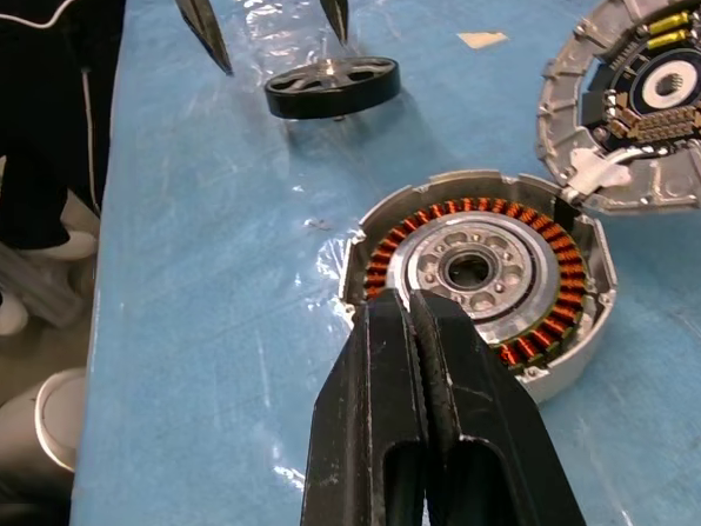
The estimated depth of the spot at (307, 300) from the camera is 21 cm.
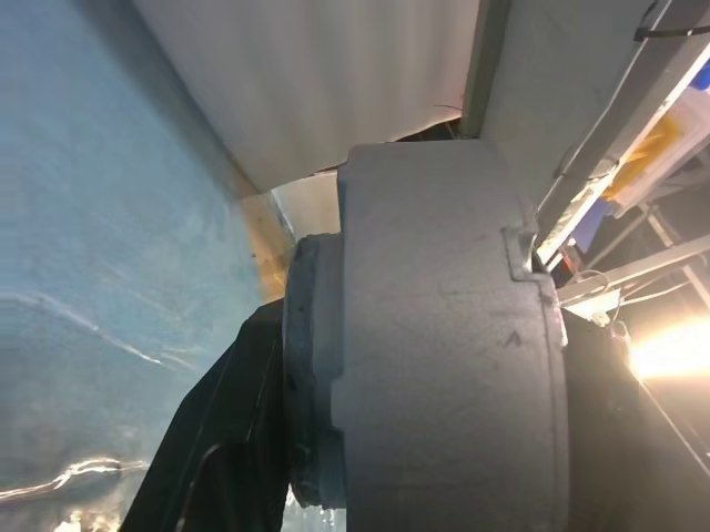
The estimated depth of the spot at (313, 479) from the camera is 7 cm.
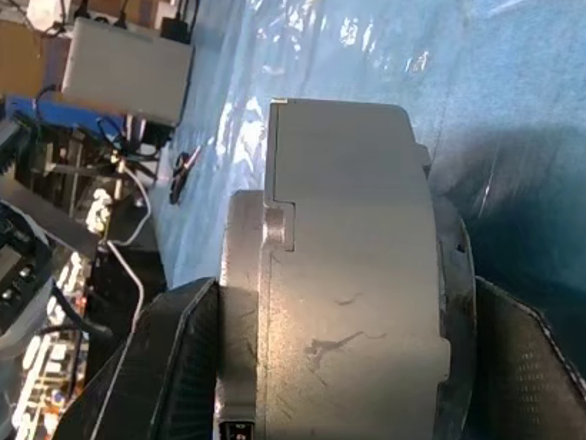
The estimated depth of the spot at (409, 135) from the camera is 10 cm.
